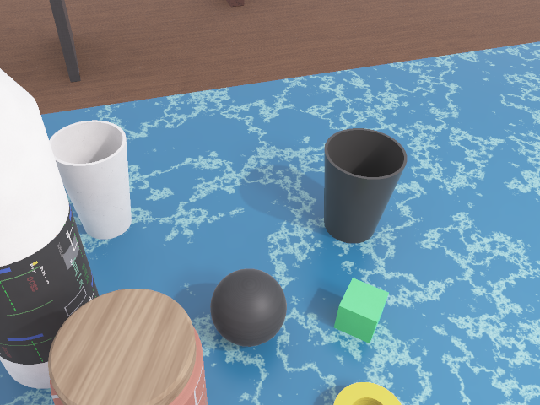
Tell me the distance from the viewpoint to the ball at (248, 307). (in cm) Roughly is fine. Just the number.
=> 40
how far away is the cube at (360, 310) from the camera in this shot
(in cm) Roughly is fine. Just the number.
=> 44
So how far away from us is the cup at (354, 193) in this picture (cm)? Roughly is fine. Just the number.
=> 48
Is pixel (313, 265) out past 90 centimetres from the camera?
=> no
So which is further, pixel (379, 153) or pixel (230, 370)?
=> pixel (379, 153)
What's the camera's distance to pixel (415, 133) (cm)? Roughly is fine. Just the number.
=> 70
